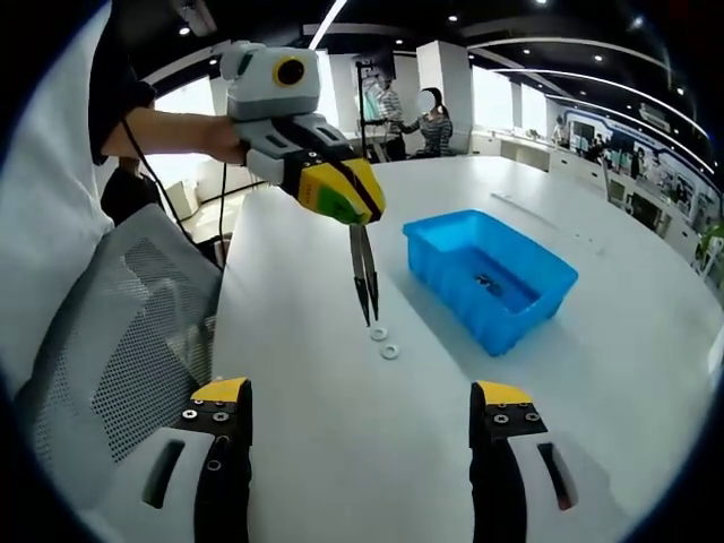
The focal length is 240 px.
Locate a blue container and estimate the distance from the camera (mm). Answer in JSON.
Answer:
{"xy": [489, 273], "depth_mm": 255}

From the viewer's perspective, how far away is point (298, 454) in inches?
4.88

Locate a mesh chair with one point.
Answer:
[126,341]

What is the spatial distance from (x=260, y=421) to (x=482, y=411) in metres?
0.151

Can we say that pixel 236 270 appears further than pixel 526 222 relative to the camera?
No

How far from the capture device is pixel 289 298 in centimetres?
25.7

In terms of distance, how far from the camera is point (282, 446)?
128 millimetres

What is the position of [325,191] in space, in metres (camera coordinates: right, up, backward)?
(-0.022, 0.049, -0.130)

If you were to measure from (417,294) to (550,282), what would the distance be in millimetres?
149

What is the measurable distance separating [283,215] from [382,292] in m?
0.319

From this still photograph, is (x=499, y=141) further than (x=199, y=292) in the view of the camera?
Yes

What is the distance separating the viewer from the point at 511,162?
859 mm

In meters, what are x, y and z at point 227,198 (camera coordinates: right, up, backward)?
(-2.378, 1.368, -3.546)

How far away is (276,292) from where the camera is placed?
26.6 cm

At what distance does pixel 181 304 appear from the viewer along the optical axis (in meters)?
0.226

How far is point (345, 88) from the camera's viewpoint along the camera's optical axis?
10.293 feet

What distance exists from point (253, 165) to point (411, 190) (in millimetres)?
438

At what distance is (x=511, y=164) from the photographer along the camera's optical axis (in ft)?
2.686

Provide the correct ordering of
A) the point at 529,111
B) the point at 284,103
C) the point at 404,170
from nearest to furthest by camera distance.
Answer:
the point at 284,103 < the point at 404,170 < the point at 529,111
